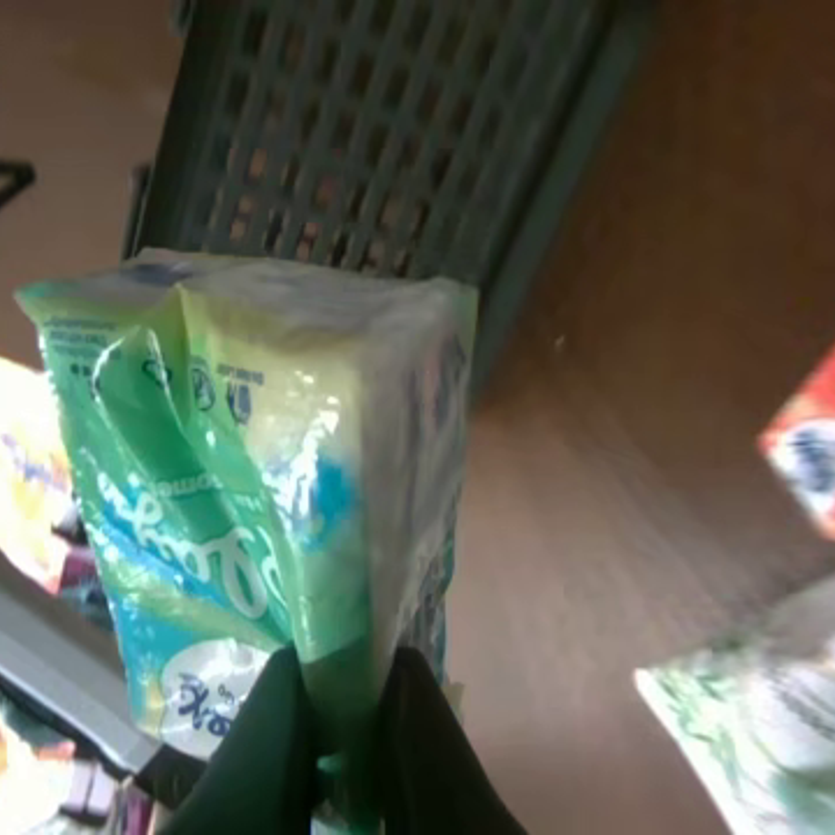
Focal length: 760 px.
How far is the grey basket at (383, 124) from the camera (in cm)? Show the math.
Actual span: about 27.1 cm
Edges: (185, 54), (570, 195)
Span in the image = sqrt((570 - 185)^2 + (195 - 54)^2) = 410 px
Depth = focal length * actual span / span in the image = 760 * 27.1 / 410 = 50.2 cm
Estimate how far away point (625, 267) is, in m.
0.423
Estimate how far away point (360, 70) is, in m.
0.464
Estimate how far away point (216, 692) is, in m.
0.109
